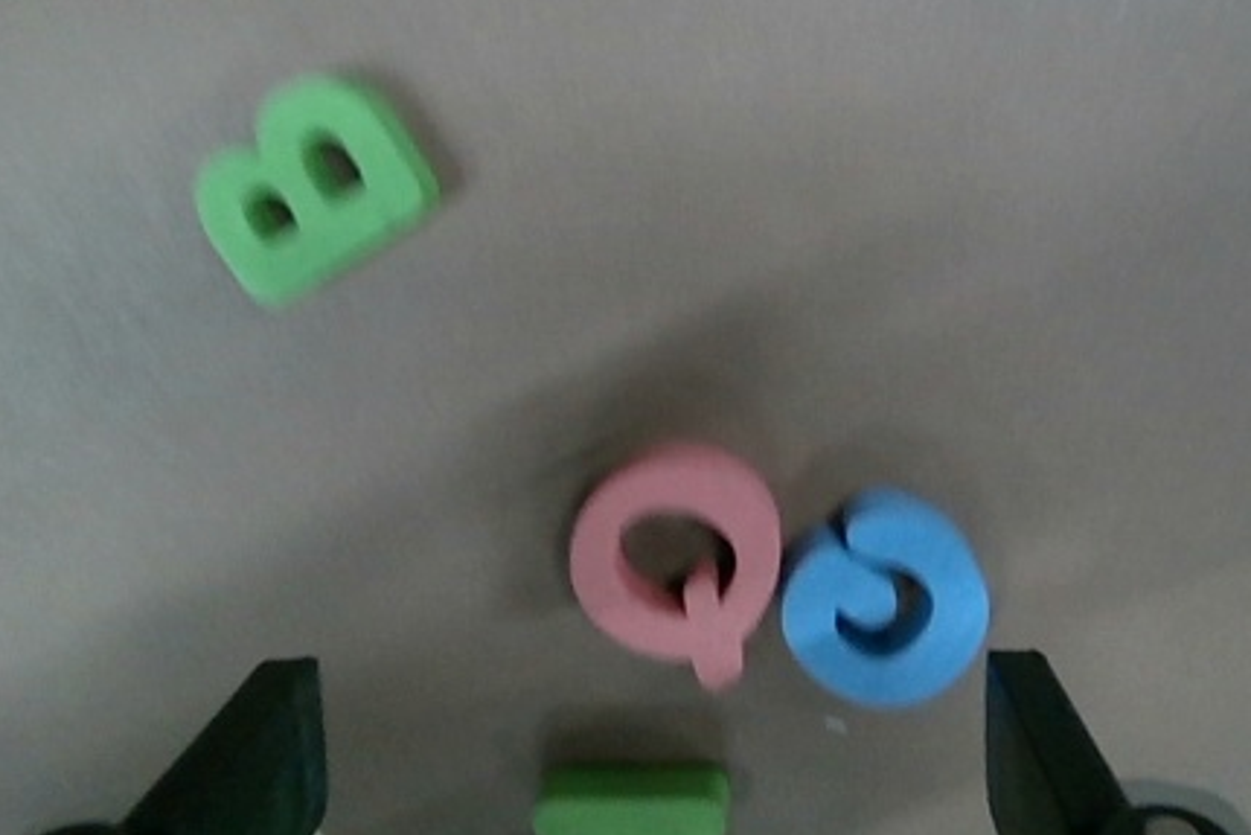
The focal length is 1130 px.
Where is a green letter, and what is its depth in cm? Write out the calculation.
Position in the image: (336, 178)
Edge pixels: (217, 246), (396, 121)
Size in the image = √((396 − 217)² + (246 − 121)²) = 218 px
Real size ≈ 3.3 cm
Distance from the camera = focal length × real size / size in the image = 1130 × 3.3 / 218 = 17.1 cm
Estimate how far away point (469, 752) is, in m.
0.187
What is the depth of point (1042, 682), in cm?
13.5
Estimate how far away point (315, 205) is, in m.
0.162
